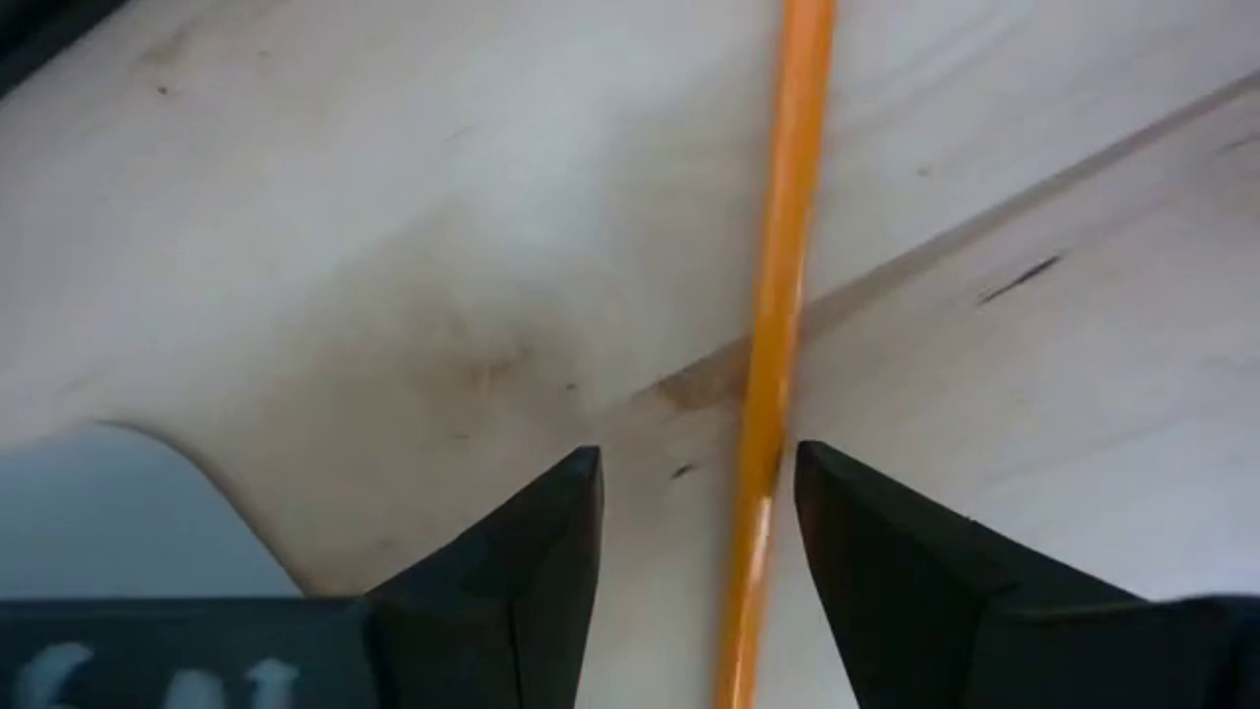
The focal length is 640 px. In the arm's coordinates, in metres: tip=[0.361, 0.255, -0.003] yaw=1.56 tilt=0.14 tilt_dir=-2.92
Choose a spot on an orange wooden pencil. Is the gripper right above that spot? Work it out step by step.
Orange wooden pencil: pixel (798, 150)
Where the gripper would land: (695, 470)
Gap right in the picture ~ 0.013 m
Gap up in the picture ~ 0.052 m
Picture right, in the arm's axes = (cos(yaw), sin(yaw)) = (cos(1.56), sin(1.56)) = (0.011, 1.000)
Picture up, in the arm's axes = (-sin(yaw), cos(yaw)) = (-1.000, 0.011)
Move = gap right * picture right + gap up * picture up = 0.013 * (0.011, 1.000) + 0.052 * (-1.000, 0.011) = (-0.052, 0.014) m
Goal = tip + move = (0.361, 0.255) + (-0.052, 0.014) = (0.309, 0.269) m
Length of the move = sqrt((-0.052)**2 + 0.014**2) = 0.054 m
Lined up (within 0.02 m)? 0.054 >= 0.02, so no
